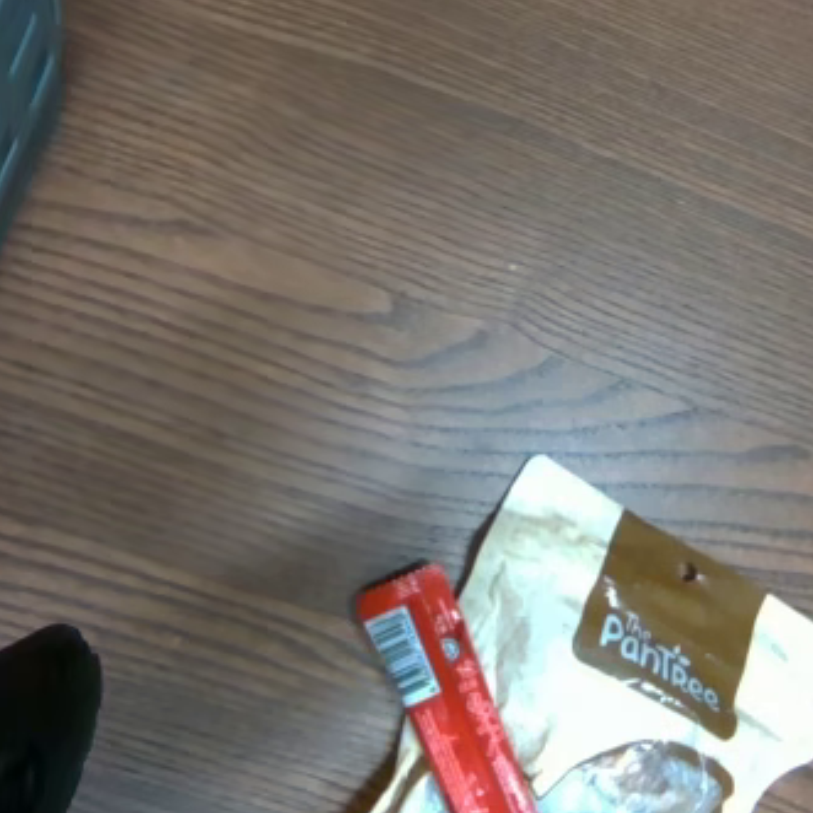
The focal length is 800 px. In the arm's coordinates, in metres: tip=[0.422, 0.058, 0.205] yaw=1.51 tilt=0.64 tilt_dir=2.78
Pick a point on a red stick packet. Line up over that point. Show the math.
Red stick packet: pixel (408, 610)
Spot straight below the gripper: (382, 564)
Error right in the image ≈ 0.009 m
Error up in the image ≈ -0.015 m
Image right, in the arm's axes = (cos(yaw), sin(yaw)) = (cos(1.51), sin(1.51)) = (0.061, 0.998)
Image up, in the arm's axes = (-sin(yaw), cos(yaw)) = (-0.998, 0.061)
Move = error right * image right + error up * image up = 0.009 * (0.061, 0.998) + (-0.015) * (-0.998, 0.061) = (0.016, 0.008) m
New position = tip + move = (0.422, 0.058) + (0.016, 0.008) = (0.438, 0.066) m
Length of the move = sqrt(0.016^2 + 0.008^2) = 0.018 m
Lined up already (within 0.02 m)? 0.018 < 0.02, so yes
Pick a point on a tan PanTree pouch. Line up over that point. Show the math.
Tan PanTree pouch: pixel (664, 679)
Spot straight below the gripper: (382, 564)
Error right in the image ≈ 0.100 m
Error up in the image ≈ -0.040 m
Image right, in the arm's axes = (cos(yaw), sin(yaw)) = (cos(1.51), sin(1.51)) = (0.061, 0.998)
Image up, in the arm's axes = (-sin(yaw), cos(yaw)) = (-0.998, 0.061)
Move = error right * image right + error up * image up = 0.100 * (0.061, 0.998) + (-0.040) * (-0.998, 0.061) = (0.046, 0.097) m
New position = tip + move = (0.422, 0.058) + (0.046, 0.097) = (0.468, 0.155) m
Length of the move = sqrt(0.046^2 + 0.097^2) = 0.107 m
Lined up already (within 0.02 m)? 0.107 >= 0.02, so no
